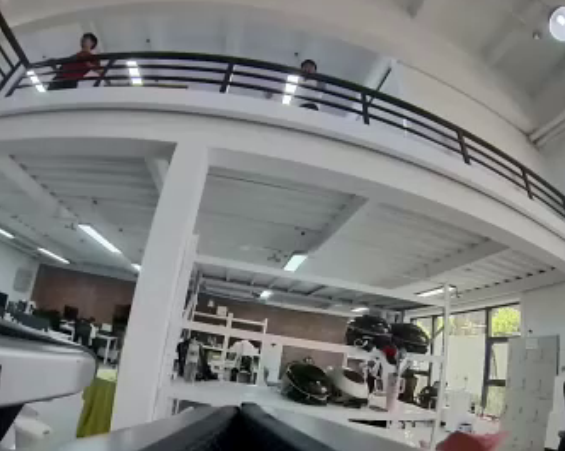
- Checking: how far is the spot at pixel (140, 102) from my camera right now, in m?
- 1.691 m
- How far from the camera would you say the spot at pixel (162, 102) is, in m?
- 1.717 m
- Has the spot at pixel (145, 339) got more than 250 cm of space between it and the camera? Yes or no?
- No
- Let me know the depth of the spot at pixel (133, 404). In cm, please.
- 101.3 cm
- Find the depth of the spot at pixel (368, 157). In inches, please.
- 77.9 in
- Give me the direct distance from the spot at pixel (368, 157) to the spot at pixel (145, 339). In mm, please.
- 1969 mm
